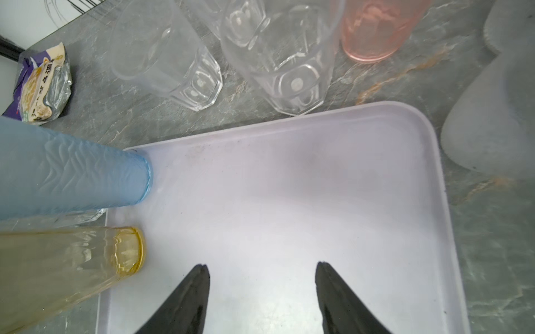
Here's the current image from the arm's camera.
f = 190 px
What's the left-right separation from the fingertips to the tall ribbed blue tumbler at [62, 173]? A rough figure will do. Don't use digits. eighteen centimetres to the left
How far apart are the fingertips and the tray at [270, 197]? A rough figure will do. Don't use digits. ten centimetres
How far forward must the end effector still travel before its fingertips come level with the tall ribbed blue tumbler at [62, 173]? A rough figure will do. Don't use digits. eight centimetres
